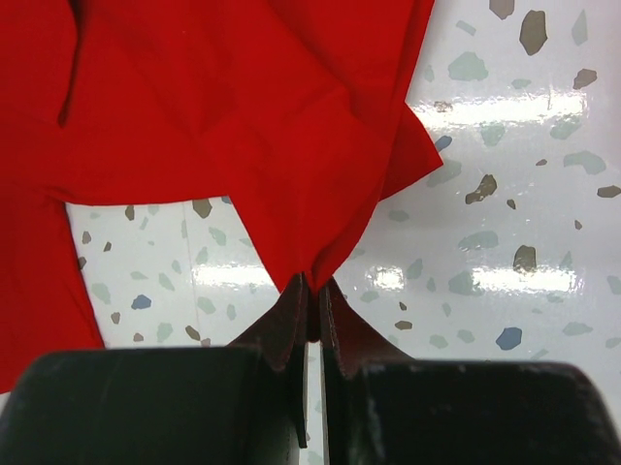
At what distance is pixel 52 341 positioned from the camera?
0.318 metres

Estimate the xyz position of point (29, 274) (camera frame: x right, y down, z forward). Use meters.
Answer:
(-0.237, 0.030, 0.309)

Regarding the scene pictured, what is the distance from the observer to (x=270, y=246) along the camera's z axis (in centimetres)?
21.9

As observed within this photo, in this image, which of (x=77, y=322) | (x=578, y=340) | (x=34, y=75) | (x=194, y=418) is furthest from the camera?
(x=77, y=322)

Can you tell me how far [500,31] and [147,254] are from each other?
0.262m

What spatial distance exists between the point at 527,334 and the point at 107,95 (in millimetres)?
310

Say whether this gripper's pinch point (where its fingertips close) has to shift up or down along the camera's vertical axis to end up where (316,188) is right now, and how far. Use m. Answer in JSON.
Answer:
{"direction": "up", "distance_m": 0.044}

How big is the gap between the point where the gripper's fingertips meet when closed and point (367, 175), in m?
0.079

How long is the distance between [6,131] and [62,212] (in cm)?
7.4

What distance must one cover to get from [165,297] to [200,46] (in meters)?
0.174

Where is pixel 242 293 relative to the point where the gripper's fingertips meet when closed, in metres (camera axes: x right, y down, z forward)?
(-0.051, 0.020, 0.114)

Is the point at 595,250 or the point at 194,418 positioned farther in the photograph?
the point at 595,250

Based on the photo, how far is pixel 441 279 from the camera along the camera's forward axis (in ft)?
0.736

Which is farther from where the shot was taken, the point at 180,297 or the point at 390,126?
the point at 180,297

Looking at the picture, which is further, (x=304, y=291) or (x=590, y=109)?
(x=590, y=109)

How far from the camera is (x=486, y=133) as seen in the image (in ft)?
0.665

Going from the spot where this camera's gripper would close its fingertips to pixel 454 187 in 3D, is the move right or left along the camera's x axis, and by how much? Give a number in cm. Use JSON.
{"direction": "right", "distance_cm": 7.7}

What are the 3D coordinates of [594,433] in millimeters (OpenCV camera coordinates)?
(22, 15, 29)

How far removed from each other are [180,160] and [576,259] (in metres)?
0.244

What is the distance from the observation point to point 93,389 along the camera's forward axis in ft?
0.104

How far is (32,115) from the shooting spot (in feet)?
0.914

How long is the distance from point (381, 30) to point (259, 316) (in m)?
0.191

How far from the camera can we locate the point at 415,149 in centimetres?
21.0

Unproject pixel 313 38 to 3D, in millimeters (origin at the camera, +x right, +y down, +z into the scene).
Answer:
(-2, -112, 212)

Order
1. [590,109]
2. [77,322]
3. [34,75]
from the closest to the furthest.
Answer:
[590,109]
[34,75]
[77,322]

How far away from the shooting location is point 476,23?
0.638 ft

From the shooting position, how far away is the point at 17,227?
0.992 feet
